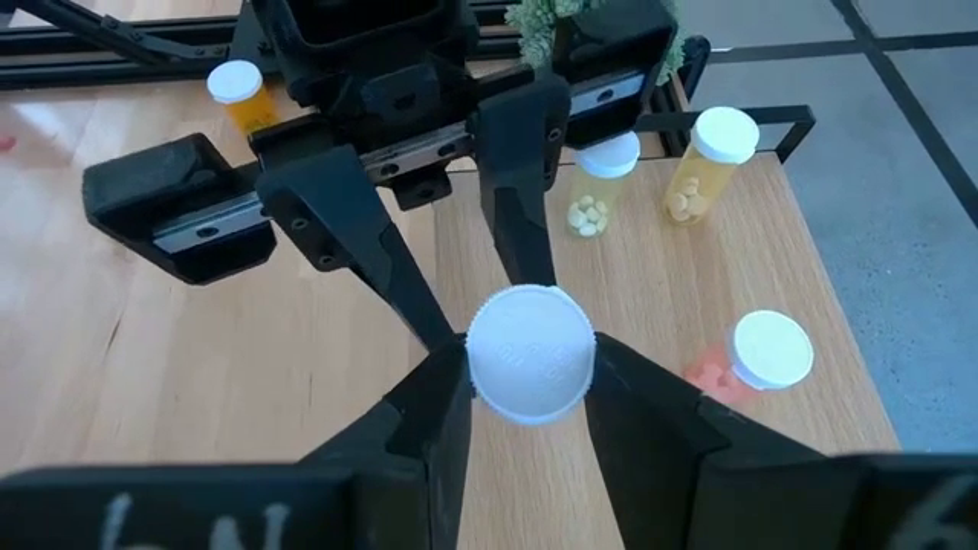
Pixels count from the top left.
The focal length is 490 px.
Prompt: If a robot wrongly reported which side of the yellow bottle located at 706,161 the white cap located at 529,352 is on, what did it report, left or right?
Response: right

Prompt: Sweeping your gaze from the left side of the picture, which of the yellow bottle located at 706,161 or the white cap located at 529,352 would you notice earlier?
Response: the white cap

